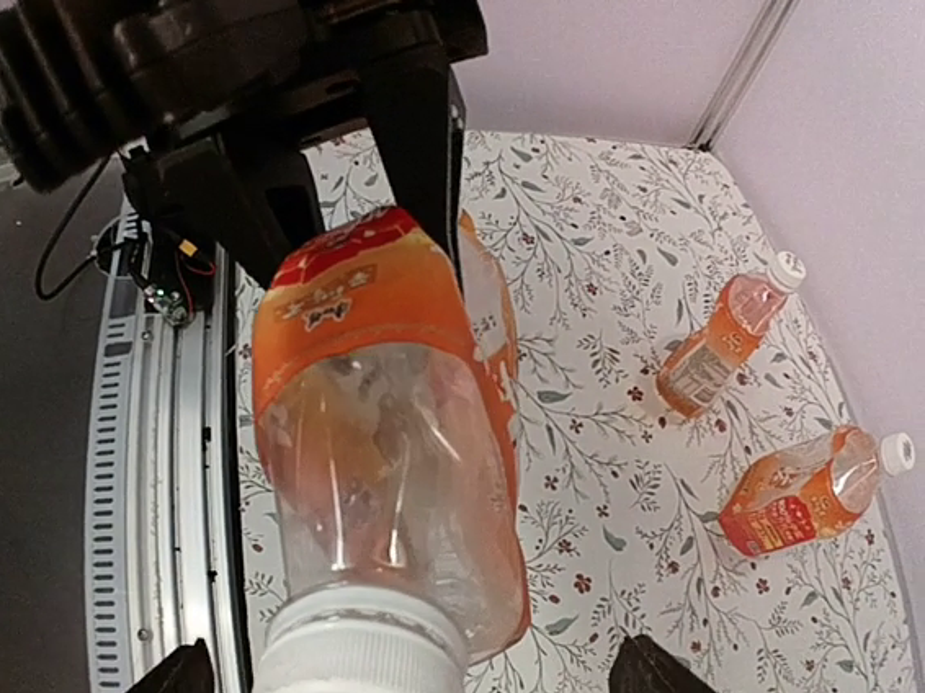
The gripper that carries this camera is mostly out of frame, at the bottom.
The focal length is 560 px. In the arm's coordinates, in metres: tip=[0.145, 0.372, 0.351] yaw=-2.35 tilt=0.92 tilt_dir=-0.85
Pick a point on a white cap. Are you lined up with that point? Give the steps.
White cap: at (363, 662)
Going straight down, the gripper lands at: (411, 673)
Gap right in the picture ≈ -0.008 m
Gap up in the picture ≈ 0.003 m
Picture right, in the arm's axes = (cos(yaw), sin(yaw)) = (cos(-2.35), sin(-2.35)) = (-0.703, -0.711)
Picture up, in the arm's axes = (-sin(yaw), cos(yaw)) = (0.711, -0.703)
Move = gap right × picture right + gap up × picture up = -0.008 × (-0.703, -0.711) + 0.003 × (0.711, -0.703) = (0.008, 0.004) m
Target = tip + move = (0.145, 0.372) + (0.008, 0.004) = (0.153, 0.376) m
Length of the move = √(0.008² + 0.004²) = 0.009 m
Lined up (within 0.02 m)? 0.009 < 0.02, so yes
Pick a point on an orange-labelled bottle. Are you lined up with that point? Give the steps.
Orange-labelled bottle: at (806, 491)
Going straight down, the gripper lands at: (411, 673)
Gap right in the picture ≈ 0.331 m
Gap up in the picture ≈ 0.088 m
Picture right, in the arm's axes = (cos(yaw), sin(yaw)) = (cos(-2.35), sin(-2.35)) = (-0.703, -0.711)
Picture up, in the arm's axes = (-sin(yaw), cos(yaw)) = (0.711, -0.703)
Move = gap right × picture right + gap up × picture up = 0.331 × (-0.703, -0.711) + 0.088 × (0.711, -0.703) = (-0.170, -0.297) m
Target = tip + move = (0.145, 0.372) + (-0.170, -0.297) = (-0.025, 0.075) m
Length of the move = √((-0.170)² + (-0.297)²) = 0.342 m
Lined up (within 0.02 m)? 0.342 ≥ 0.02, so no
